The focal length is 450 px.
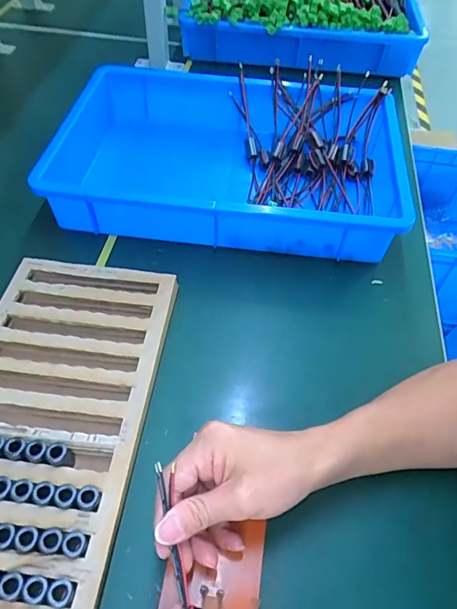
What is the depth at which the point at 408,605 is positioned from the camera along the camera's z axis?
1.151 ft

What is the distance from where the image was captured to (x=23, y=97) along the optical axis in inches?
30.64

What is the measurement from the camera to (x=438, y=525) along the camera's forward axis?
1.244 ft

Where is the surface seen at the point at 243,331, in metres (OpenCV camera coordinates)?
(0.016, 0.029, 0.495)

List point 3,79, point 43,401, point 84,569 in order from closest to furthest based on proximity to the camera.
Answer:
1. point 84,569
2. point 43,401
3. point 3,79

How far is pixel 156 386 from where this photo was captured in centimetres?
42.7

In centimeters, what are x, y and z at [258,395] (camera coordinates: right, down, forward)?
(2.9, 8.9, 44.6)

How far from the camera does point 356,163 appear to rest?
628mm

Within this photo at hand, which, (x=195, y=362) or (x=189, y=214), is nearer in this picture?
(x=195, y=362)

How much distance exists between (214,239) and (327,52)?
0.44m

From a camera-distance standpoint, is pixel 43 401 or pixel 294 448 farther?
pixel 43 401

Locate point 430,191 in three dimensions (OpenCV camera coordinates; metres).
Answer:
(0.543, -0.303, 1.214)

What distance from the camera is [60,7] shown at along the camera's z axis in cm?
87.3

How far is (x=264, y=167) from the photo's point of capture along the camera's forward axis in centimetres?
62.2

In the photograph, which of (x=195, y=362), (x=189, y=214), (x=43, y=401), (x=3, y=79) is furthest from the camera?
(x=3, y=79)

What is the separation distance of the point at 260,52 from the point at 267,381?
1.853ft

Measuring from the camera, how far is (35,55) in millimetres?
802

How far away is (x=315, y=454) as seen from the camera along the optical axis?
332 mm

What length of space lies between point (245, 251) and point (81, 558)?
1.171ft

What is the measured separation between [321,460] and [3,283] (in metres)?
0.40

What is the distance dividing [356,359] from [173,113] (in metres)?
0.44

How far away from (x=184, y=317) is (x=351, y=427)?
0.21 metres

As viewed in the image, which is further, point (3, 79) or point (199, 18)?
point (3, 79)
